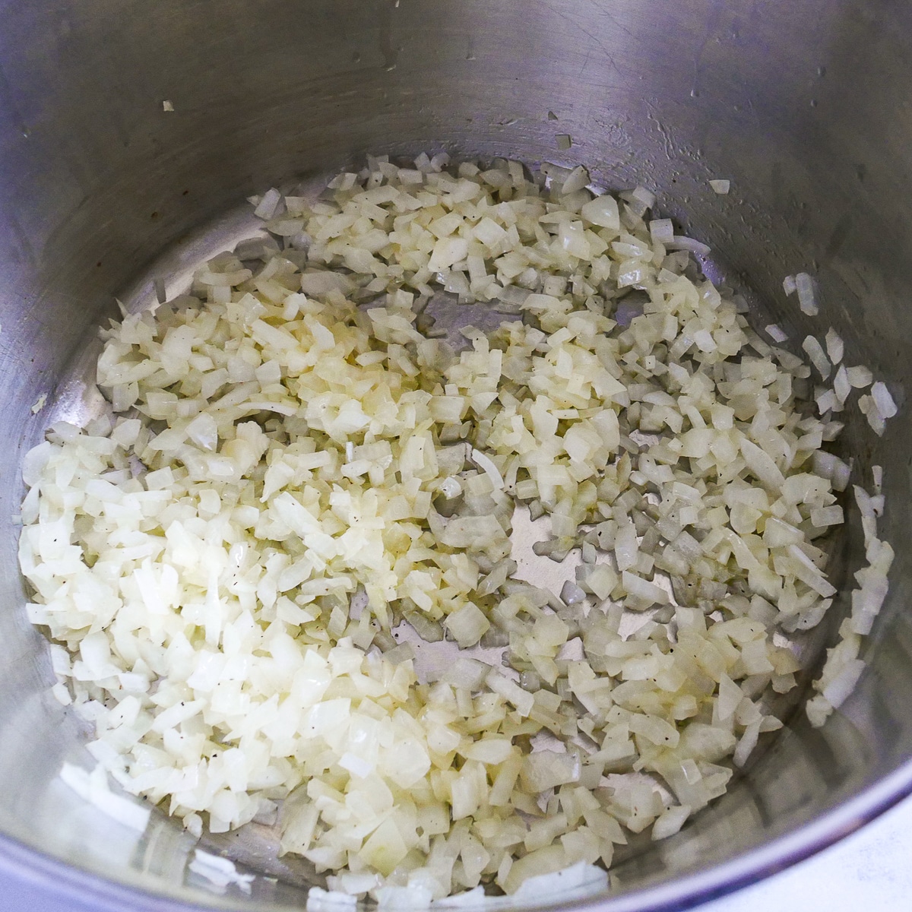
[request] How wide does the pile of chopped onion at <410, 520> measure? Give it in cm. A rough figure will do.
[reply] 20
